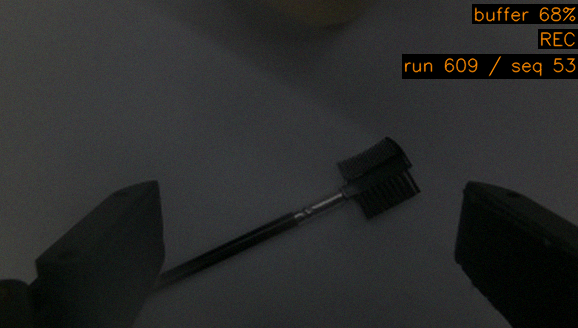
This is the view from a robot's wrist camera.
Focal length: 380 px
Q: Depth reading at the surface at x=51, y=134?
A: Around 15.8 centimeters
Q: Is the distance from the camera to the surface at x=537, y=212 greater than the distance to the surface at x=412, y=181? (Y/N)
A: N
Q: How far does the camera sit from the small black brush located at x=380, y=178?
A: Around 14.9 centimeters
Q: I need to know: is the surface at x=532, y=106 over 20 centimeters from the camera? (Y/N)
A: N
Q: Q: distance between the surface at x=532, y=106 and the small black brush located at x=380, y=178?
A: Around 6.7 centimeters
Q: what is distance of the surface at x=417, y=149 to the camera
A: Around 15.3 centimeters
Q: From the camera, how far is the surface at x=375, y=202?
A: Around 14.8 centimeters
